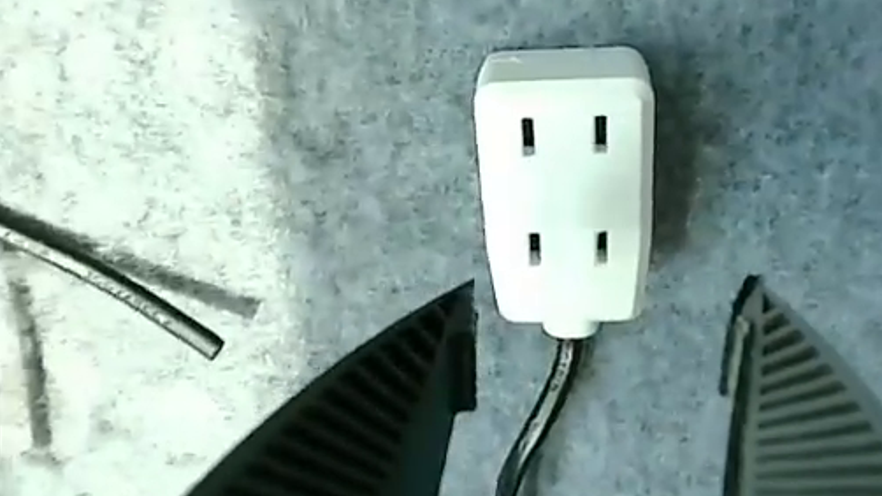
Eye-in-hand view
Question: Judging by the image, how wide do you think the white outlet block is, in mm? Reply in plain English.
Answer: The breadth of the white outlet block is about 30 millimeters.

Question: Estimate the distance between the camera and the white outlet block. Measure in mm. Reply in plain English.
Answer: The camera sees the white outlet block at a depth of 136 millimeters.

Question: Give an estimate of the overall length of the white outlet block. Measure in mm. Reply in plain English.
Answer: The object referred to as the white outlet block is roughly 57 millimeters long.

